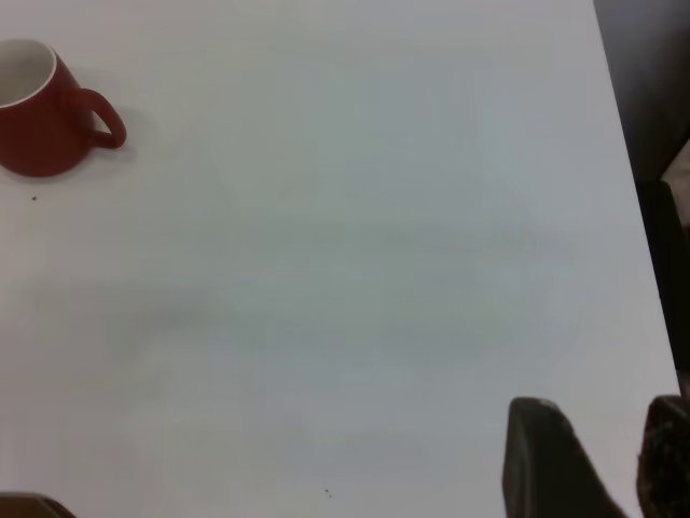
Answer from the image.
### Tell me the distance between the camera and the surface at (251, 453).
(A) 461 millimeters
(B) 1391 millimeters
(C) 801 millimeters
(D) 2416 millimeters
(A) 461 millimeters

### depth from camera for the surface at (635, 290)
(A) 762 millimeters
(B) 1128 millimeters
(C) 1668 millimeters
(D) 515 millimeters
(D) 515 millimeters

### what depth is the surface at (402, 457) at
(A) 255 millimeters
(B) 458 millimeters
(B) 458 millimeters

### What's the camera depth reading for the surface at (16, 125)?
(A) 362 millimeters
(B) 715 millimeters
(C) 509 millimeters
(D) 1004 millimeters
(C) 509 millimeters

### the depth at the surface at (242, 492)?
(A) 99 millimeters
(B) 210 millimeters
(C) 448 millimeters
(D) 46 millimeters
(C) 448 millimeters

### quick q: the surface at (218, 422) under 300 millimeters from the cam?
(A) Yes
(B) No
(B) No

